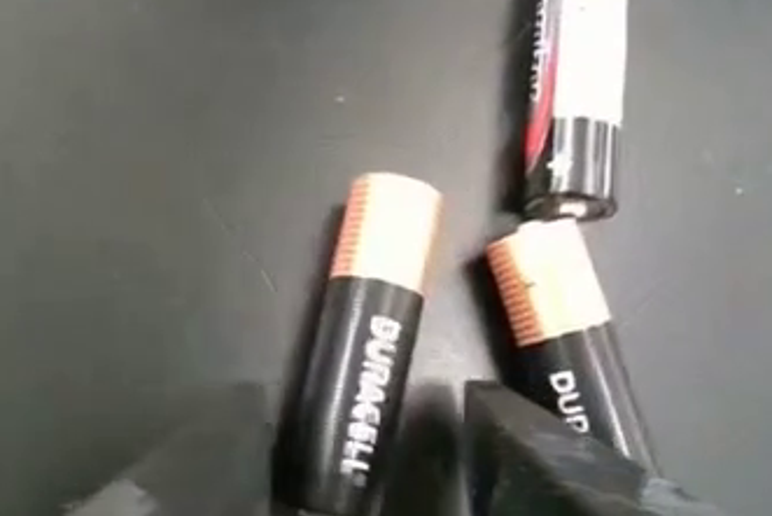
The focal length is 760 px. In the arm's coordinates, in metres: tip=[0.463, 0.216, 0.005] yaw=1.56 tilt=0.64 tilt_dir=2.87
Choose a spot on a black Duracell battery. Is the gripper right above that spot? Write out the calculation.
Black Duracell battery: pixel (365, 349)
Going straight down, the gripper lands at: (359, 415)
Gap right in the picture ~ -0.001 m
Gap up in the picture ~ 0.008 m
Picture right, in the arm's axes = (cos(yaw), sin(yaw)) = (cos(1.56), sin(1.56)) = (0.011, 1.000)
Picture up, in the arm's axes = (-sin(yaw), cos(yaw)) = (-1.000, 0.011)
Move = gap right * picture right + gap up * picture up = -0.001 * (0.011, 1.000) + 0.008 * (-1.000, 0.011) = (-0.008, -0.001) m
New position = tip + move = (0.463, 0.216) + (-0.008, -0.001) = (0.455, 0.215) m
Length of the move = sqrt((-0.008)**2 + (-0.001)**2) = 0.008 m
Lined up (within 0.02 m)? 0.008 < 0.02, so yes
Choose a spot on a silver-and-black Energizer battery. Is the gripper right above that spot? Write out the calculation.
Silver-and-black Energizer battery: pixel (574, 68)
Going straight down, the gripper lands at: (359, 415)
Gap right in the picture ~ 0.031 m
Gap up in the picture ~ 0.051 m
Picture right, in the arm's axes = (cos(yaw), sin(yaw)) = (cos(1.56), sin(1.56)) = (0.011, 1.000)
Picture up, in the arm's axes = (-sin(yaw), cos(yaw)) = (-1.000, 0.011)
Move = gap right * picture right + gap up * picture up = 0.031 * (0.011, 1.000) + 0.051 * (-1.000, 0.011) = (-0.051, 0.032) m
New position = tip + move = (0.463, 0.216) + (-0.051, 0.032) = (0.412, 0.248) m
Length of the move = sqrt((-0.051)**2 + 0.032**2) = 0.060 m
Lined up (within 0.02 m)? 0.060 >= 0.02, so no
